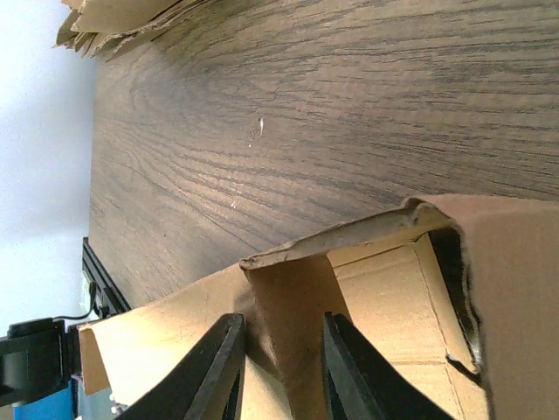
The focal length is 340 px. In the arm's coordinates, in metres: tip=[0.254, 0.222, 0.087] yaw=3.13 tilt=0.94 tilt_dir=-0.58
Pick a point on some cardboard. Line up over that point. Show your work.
Cardboard: at (371, 269)
Spot straight below the gripper: (283, 333)
Gap right in the image: about -0.021 m, ignoring height (the point only appears right of the landing spot because of the viewpoint)
Gap up in the image: about 0.008 m
Image right, in the arm's axes = (cos(yaw), sin(yaw)) = (cos(3.13), sin(3.13)) = (-1.000, 0.012)
Image up, in the arm's axes = (-sin(yaw), cos(yaw)) = (-0.012, -1.000)
Move = gap right * image right + gap up * image up = -0.021 * (-1.000, 0.012) + 0.008 * (-0.012, -1.000) = (0.021, -0.008) m
Goal = tip + move = (0.254, 0.222) + (0.021, -0.008) = (0.275, 0.214) m
Distance to move = sqrt(0.021^2 + (-0.008)^2) = 0.022 m
Lined up already (within 0.02 m)? 0.022 >= 0.02, so no
